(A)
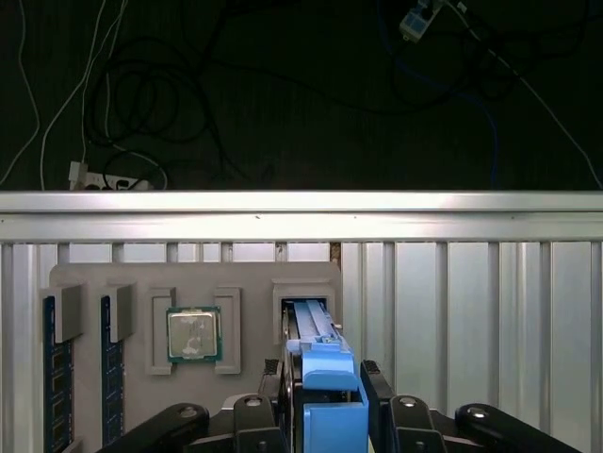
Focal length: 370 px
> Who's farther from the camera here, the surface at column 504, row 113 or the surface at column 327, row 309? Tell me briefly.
Looks like the surface at column 504, row 113.
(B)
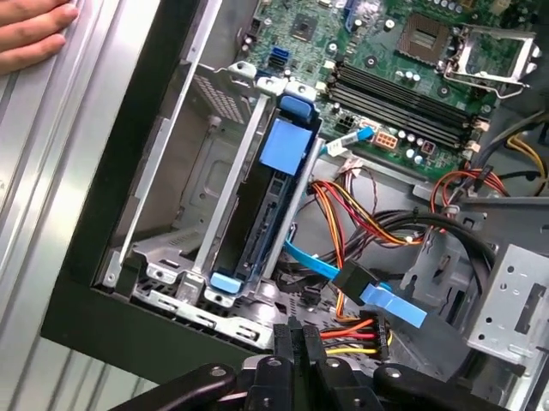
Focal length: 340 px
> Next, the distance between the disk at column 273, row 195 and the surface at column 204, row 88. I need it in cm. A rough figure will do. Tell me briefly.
Somewhere around 10 cm.
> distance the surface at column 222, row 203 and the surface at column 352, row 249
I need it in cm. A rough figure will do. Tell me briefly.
Straight line: 13 cm.
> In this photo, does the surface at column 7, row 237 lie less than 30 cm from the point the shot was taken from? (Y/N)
N
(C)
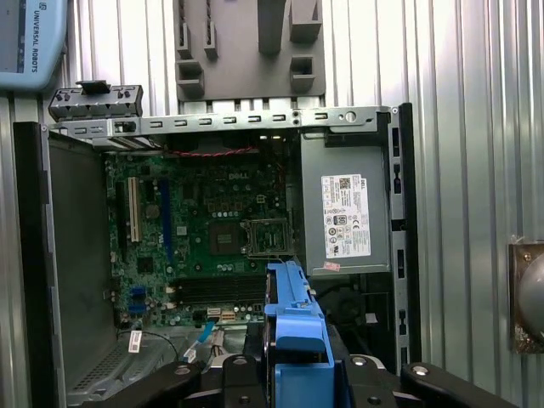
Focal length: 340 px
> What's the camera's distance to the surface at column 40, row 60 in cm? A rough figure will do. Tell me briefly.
43 cm from the camera.
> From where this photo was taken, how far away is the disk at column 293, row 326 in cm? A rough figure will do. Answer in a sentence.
It's about 12 cm away.
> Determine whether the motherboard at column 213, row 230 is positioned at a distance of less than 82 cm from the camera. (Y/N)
Y
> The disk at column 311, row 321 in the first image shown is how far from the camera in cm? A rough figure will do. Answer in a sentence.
The depth is 18 cm.
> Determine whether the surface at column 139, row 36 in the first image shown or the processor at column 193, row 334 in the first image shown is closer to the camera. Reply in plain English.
the processor at column 193, row 334 in the first image shown
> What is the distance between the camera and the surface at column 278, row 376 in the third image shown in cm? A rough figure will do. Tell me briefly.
Estimated at 12 cm.
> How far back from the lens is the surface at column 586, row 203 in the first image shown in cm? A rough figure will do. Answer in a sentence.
Its depth is about 28 cm.
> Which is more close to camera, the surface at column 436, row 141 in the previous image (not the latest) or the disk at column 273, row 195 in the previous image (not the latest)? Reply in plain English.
Looks like the disk at column 273, row 195 in the previous image (not the latest).
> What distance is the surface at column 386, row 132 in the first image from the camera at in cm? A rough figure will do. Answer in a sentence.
It's 112 cm away.
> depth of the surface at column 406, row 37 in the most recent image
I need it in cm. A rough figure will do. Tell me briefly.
About 48 cm.
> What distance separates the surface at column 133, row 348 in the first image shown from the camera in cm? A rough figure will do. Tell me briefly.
Close to 26 cm.
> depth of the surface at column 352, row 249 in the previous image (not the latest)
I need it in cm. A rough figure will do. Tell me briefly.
Roughly 28 cm.
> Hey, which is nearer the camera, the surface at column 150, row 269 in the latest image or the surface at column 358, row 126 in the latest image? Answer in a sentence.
The surface at column 358, row 126 in the latest image sits closer.
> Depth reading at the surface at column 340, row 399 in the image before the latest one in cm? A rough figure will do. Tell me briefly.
Roughly 9 cm from the viewpoint.
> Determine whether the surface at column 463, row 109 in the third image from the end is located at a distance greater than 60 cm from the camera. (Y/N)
Y
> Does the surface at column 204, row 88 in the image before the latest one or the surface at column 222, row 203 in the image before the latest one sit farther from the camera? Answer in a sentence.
The more distant is the surface at column 204, row 88 in the image before the latest one.
